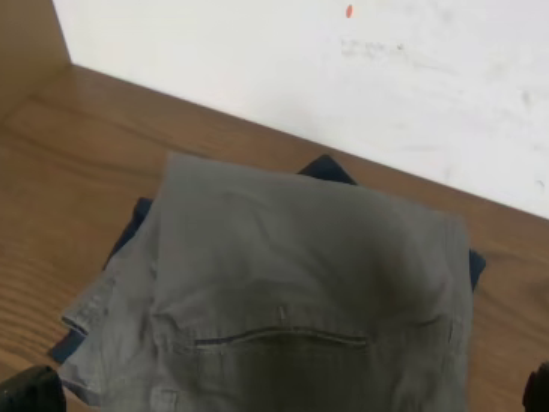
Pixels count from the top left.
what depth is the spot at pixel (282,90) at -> 548 millimetres
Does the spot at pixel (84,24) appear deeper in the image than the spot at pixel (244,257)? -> Yes
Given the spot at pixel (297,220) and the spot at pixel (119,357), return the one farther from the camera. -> The spot at pixel (297,220)
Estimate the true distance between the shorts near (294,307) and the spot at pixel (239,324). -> 42 millimetres
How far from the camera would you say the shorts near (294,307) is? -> 361 millimetres
